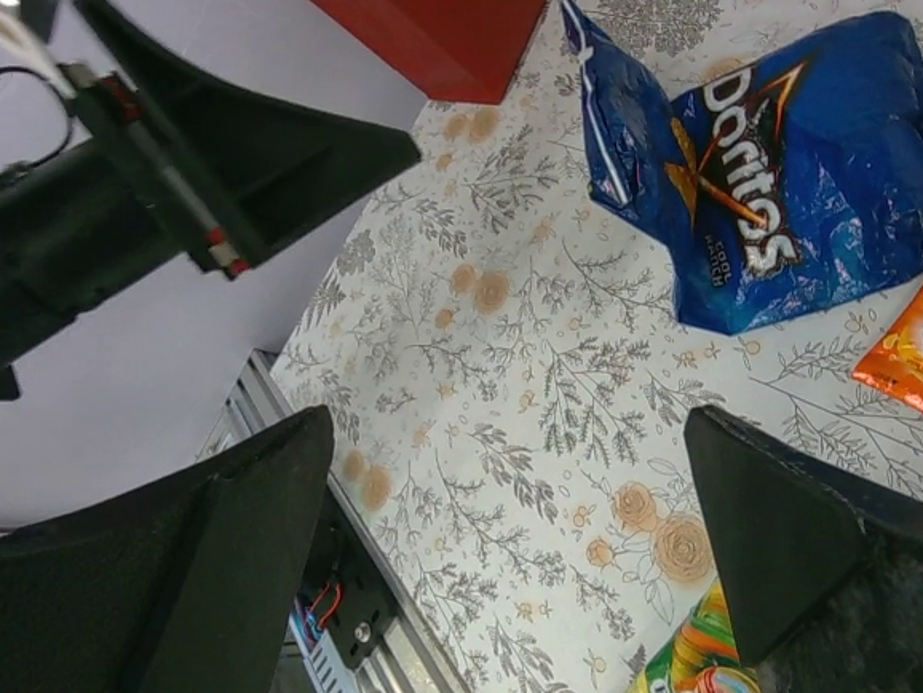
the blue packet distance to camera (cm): 35.9
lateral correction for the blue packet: right
